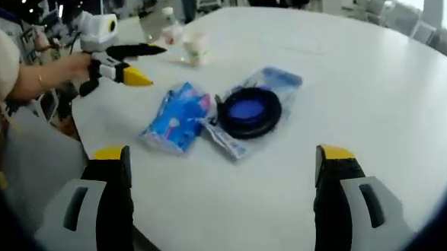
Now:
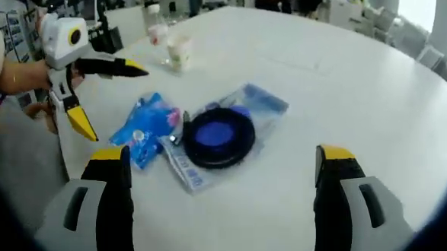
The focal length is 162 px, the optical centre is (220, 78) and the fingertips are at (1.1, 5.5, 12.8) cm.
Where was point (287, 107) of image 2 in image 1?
[301, 82]
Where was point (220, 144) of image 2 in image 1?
[254, 117]
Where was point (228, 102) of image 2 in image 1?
[251, 84]
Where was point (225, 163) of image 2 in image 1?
[260, 132]
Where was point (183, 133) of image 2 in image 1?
[218, 113]
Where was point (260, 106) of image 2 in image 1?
[278, 82]
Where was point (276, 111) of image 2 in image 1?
[292, 85]
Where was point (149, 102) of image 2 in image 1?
[179, 92]
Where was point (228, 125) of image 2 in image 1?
[257, 101]
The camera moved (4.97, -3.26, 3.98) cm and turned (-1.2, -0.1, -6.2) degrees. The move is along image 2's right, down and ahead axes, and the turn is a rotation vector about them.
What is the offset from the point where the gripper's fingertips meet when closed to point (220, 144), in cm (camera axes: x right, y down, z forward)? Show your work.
Same point in image 1: (254, 117)
Lens distortion: small
With the camera's turn undone = (254, 117) rotated by (1.2, 0.1, 6.2) degrees = (250, 117)
Disparity in x = 250 − 220 = 30 px
Pixels from centre = 250 − 220 = 30 px
Depth = (focal length × move right − pixels from centre × move ahead) ÷ disparity = (162 × 4.97 − 30 × 3.98) ÷ 30 = (805.14 − 119.4) ÷ 30 = 685.74 ÷ 30 = 22.9 cm
Right of the camera ≈ -0.1 cm
Down from the camera ≈ 10.0 cm
Offset = (right, down, depth) − fingertips = (-0.1, 10.0, 22.9) − (1.1, 5.5, 12.8) = (-1.2, 4.5, 10.1) cm
Between the fingers? no
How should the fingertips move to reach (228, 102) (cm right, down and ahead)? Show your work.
Same point in image 1: (251, 84)
Lens distortion: small
With the camera's turn undone = (251, 84) rotated by (1.2, 0.1, 6.2) degrees = (251, 84)
Disparity in x = 251 − 228 = 23 px
Pixels from centre = 251 − 220 = 31 px
Depth = (focal length × move right − pixels from centre × move ahead) ÷ disparity = (162 × 4.97 − 31 × 3.98) ÷ 23 = (805.14 − 123.38) ÷ 23 = 681.76 ÷ 23 = 29.6 cm
Right of the camera ≈ 1.3 cm
Down from the camera ≈ 4.4 cm
Offset = (right, down, depth) − fingertips = (1.3, 4.4, 29.6) − (1.1, 5.5, 12.8) = (0.2, -1.1, 16.8) cm
Between the fingers? no
